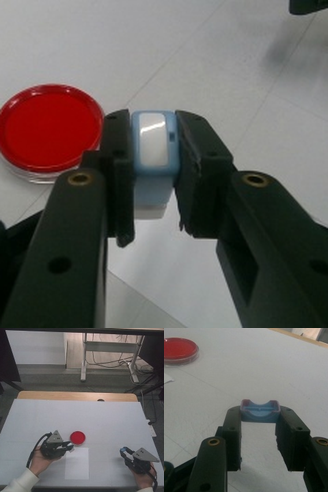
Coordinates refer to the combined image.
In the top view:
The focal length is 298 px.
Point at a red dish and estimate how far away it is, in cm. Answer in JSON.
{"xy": [47, 129], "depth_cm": 20.7}
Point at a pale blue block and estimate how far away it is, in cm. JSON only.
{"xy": [153, 147], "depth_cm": 10.2}
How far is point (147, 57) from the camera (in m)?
0.27
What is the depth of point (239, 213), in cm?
7.3
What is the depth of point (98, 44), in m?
0.28
